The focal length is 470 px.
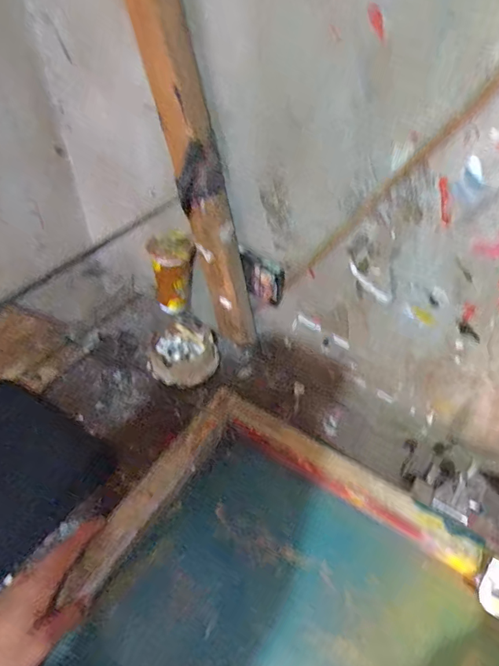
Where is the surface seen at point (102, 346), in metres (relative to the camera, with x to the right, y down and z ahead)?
(-0.213, 0.020, 0.670)

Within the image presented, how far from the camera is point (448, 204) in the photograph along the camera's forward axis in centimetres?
41.8

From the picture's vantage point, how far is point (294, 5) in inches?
15.75

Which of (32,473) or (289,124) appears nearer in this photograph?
(289,124)

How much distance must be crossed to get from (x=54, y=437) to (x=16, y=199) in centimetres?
38.9

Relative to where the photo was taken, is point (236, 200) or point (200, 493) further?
point (236, 200)

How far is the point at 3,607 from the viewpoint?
1.258ft

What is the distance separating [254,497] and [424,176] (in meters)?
0.364

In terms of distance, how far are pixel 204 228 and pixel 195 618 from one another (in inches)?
16.56

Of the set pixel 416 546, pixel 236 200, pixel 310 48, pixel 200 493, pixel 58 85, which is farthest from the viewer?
pixel 58 85

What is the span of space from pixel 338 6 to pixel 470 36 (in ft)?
0.359

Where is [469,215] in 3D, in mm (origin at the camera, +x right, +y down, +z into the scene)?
(193, -102, 413)

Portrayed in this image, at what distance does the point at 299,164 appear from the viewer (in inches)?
19.38

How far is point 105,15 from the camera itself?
0.558 metres

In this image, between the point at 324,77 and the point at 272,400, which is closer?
the point at 324,77

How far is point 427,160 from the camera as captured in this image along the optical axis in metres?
0.407

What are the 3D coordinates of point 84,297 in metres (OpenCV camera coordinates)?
(-0.309, -0.066, 0.871)

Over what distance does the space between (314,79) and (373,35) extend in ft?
0.214

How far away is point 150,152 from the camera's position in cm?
66.0

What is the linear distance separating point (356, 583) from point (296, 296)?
1.106ft

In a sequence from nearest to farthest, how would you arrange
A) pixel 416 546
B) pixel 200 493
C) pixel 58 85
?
pixel 416 546, pixel 200 493, pixel 58 85

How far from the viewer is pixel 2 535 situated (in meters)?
0.470

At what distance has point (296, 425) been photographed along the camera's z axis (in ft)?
1.881
